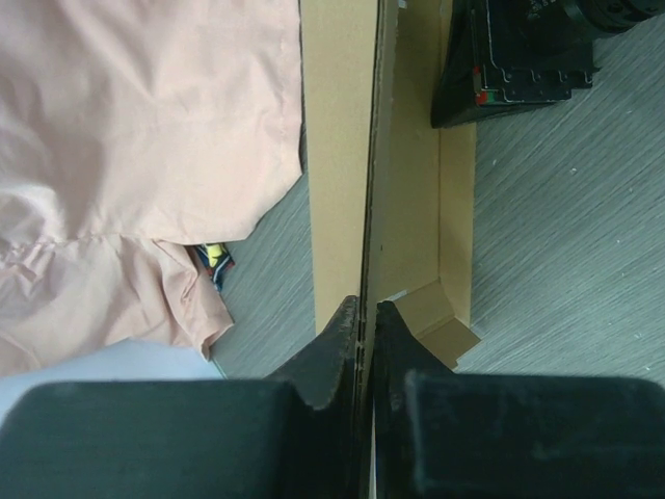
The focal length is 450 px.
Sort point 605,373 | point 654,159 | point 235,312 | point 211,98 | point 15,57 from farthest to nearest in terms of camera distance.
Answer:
point 235,312 → point 211,98 → point 15,57 → point 605,373 → point 654,159

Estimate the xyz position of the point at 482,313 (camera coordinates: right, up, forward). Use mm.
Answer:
(118, -50, 344)

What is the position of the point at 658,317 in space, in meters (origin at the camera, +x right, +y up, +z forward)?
(0.203, -0.043, 0.260)

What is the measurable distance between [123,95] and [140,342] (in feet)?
1.293

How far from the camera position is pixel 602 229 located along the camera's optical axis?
271 mm

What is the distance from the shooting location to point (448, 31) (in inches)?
11.51

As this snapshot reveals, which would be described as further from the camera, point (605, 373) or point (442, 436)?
point (605, 373)

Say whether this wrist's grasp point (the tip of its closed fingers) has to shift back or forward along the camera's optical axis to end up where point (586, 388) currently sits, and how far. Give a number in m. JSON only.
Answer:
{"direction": "back", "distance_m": 0.117}

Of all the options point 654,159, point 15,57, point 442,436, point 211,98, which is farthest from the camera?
point 211,98

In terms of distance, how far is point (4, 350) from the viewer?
0.577 m

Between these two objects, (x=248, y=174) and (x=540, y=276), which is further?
(x=248, y=174)

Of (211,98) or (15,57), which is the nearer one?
(15,57)

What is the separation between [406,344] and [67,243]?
511 mm

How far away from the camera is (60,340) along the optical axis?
602 millimetres

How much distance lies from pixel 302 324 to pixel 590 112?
345 millimetres

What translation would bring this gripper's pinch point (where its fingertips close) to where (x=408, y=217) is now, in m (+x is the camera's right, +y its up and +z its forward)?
(0.043, 0.041, 0.166)

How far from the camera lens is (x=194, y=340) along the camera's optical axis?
0.586 meters

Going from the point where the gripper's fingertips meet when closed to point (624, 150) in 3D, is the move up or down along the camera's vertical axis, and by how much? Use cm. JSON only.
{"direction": "up", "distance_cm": 7.8}

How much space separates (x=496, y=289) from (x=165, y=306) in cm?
47.8

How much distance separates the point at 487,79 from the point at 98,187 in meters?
0.415

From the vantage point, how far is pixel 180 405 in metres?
0.034

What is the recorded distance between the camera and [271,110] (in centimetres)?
42.1

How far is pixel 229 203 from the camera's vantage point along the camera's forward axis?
48.5 centimetres

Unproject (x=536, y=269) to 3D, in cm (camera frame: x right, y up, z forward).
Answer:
(14.5, -1.4, 30.6)

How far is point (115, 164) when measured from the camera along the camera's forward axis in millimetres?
480

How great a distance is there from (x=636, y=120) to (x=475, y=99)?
10.1cm

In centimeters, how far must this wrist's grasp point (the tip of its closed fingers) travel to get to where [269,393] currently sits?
11.5
